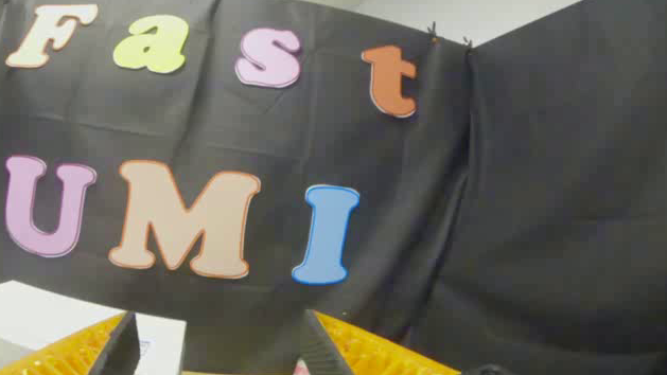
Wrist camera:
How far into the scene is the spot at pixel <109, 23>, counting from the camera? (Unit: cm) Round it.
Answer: 75 cm
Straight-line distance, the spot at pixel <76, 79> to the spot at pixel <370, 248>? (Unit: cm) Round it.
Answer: 100 cm
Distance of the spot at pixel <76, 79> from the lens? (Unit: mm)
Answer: 702 mm
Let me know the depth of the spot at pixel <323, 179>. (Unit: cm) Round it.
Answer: 92 cm
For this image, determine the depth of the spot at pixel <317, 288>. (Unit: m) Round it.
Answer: 0.89 m
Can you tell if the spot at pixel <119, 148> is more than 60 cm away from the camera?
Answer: yes
